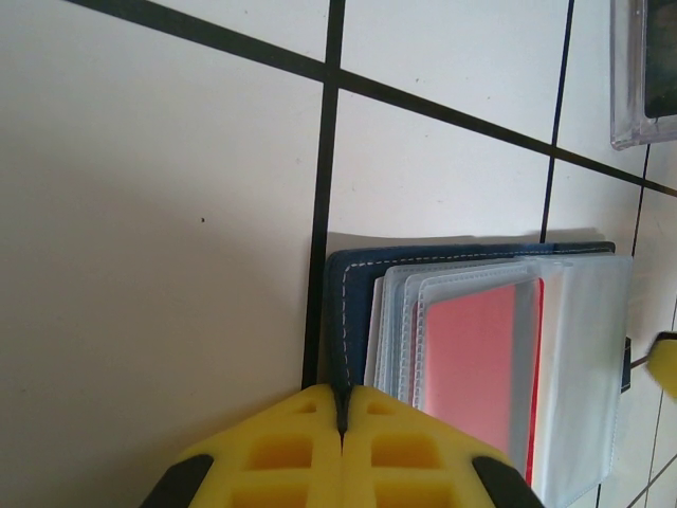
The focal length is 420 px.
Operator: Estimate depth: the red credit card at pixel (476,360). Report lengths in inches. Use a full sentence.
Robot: Measured from the camera, the red credit card at pixel (476,360) is 4.4 in away.
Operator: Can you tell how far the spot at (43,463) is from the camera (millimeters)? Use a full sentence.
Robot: The depth of the spot at (43,463) is 62 mm.
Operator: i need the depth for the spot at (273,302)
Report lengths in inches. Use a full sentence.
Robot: The depth of the spot at (273,302) is 3.3 in.
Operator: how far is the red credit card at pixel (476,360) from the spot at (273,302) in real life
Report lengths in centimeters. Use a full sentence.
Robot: The vector from the spot at (273,302) to the red credit card at pixel (476,360) has a length of 6.0 cm.
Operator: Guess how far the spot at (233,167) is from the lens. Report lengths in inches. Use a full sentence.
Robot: The spot at (233,167) has a depth from the camera of 2.9 in.
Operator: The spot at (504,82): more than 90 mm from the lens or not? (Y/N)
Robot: Y
